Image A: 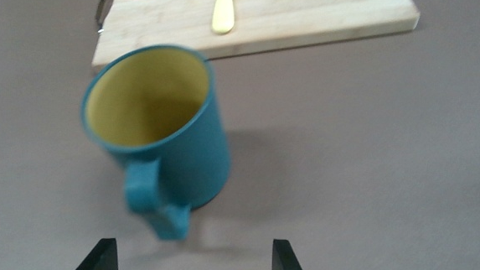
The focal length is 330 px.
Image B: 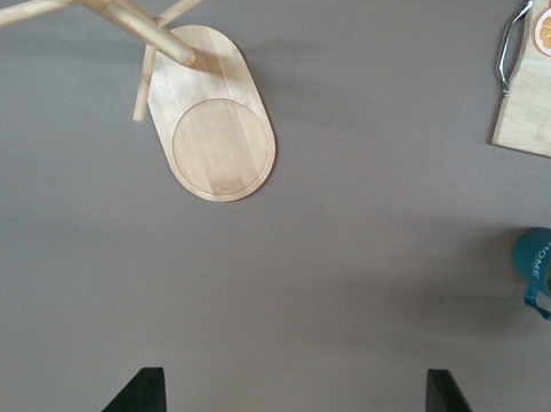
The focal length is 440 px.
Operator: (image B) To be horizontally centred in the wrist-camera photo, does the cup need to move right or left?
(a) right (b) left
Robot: b
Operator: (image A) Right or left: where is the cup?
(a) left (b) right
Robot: a
